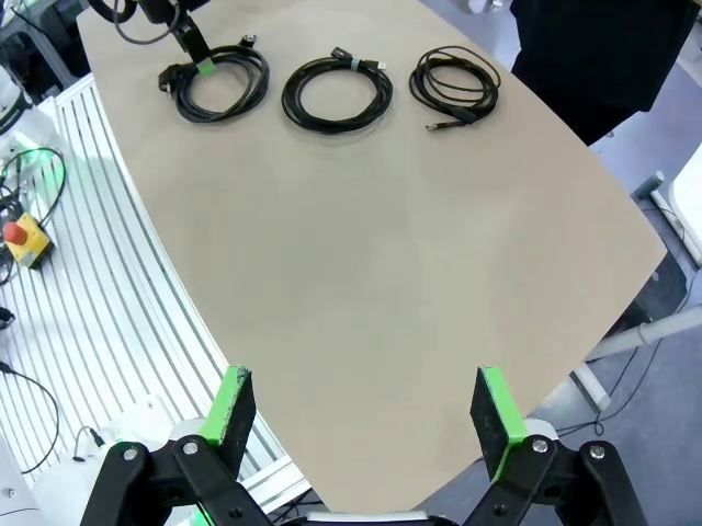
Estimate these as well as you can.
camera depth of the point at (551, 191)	498 mm
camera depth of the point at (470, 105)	537 mm
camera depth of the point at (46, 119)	678 mm
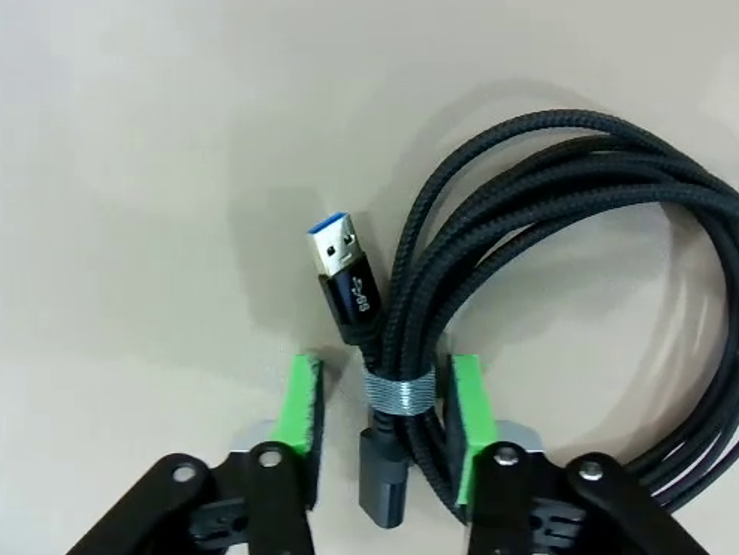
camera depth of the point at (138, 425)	168 mm
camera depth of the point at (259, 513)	88 mm
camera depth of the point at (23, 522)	189 mm
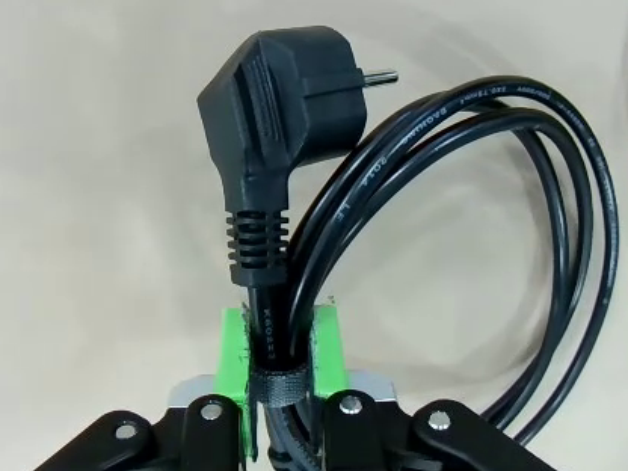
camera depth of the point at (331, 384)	119 mm
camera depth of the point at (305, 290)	140 mm
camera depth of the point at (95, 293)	219 mm
